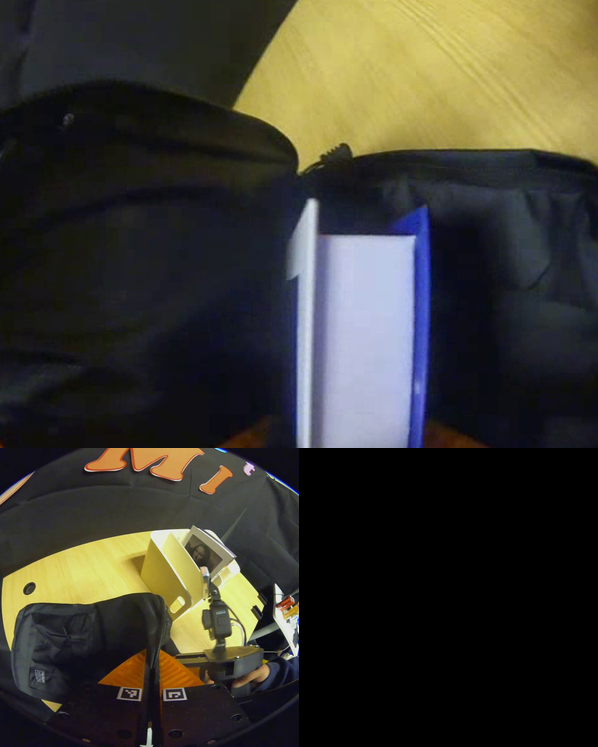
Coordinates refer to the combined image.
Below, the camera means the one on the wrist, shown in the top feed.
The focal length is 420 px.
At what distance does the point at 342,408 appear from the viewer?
9.5cm

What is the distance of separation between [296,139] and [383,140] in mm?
139

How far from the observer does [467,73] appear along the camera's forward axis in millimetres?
235

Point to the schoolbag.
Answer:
(106,291)

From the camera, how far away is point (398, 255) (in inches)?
4.02

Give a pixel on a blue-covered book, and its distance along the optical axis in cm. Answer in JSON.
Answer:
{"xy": [357, 420], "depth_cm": 9.4}

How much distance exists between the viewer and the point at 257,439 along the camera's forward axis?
0.120m

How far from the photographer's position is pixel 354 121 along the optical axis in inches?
13.33

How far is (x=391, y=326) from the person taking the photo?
9.9 centimetres

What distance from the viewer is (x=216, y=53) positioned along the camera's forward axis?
511 millimetres

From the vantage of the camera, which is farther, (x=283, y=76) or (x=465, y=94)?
(x=283, y=76)

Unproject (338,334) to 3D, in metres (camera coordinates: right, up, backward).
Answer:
(0.010, -0.031, -0.099)

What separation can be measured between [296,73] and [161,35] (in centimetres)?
18.5

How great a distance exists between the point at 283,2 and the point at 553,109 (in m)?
0.416

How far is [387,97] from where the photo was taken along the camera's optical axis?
0.995ft

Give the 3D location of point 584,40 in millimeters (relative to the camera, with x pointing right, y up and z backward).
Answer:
(150, 115, -162)

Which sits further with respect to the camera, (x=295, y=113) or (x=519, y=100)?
(x=295, y=113)

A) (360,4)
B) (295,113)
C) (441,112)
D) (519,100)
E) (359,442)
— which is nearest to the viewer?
(359,442)

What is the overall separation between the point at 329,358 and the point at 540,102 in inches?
7.51
